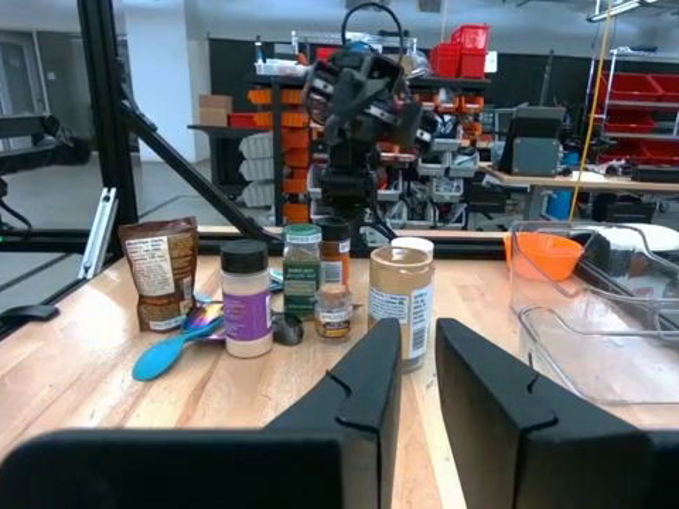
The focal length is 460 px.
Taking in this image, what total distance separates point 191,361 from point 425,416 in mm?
227

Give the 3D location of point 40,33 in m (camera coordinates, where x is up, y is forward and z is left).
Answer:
(2.189, 4.738, 2.950)

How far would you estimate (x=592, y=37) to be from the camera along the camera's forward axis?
4.361 m

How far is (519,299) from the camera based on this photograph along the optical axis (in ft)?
1.878

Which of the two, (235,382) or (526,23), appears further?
(526,23)

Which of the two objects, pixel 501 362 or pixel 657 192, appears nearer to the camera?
pixel 501 362

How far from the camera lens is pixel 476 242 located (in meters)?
0.783

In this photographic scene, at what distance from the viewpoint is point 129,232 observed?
47.8 centimetres

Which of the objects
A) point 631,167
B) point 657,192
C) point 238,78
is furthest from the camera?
point 238,78

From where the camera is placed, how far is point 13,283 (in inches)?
100.41

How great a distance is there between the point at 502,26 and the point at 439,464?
4983 mm

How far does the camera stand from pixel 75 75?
4813 mm

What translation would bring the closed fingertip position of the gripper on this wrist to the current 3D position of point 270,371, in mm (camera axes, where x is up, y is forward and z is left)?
(-89, 324, 82)

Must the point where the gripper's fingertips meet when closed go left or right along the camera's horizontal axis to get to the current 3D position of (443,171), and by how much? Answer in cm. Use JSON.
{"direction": "right", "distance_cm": 49.1}

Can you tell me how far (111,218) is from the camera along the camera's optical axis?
2.331ft

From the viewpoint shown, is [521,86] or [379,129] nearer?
[379,129]

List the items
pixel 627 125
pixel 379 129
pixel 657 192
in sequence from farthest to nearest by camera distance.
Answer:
pixel 627 125, pixel 657 192, pixel 379 129

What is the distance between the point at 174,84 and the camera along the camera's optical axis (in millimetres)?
4479

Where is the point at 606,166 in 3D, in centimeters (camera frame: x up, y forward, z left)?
(46.5, 231.1, -140.2)

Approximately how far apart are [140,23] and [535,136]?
156.23 inches

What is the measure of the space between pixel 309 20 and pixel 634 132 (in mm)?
3057

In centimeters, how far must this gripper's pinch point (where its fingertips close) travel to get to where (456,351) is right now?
2.3

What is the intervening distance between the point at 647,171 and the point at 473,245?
6.554ft

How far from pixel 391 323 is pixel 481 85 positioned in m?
2.242

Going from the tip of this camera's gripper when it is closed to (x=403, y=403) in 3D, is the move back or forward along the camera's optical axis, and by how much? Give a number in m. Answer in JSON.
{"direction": "forward", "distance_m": 0.278}

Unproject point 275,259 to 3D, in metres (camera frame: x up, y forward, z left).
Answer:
(-0.008, 0.745, 0.102)

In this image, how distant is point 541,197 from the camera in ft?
8.185
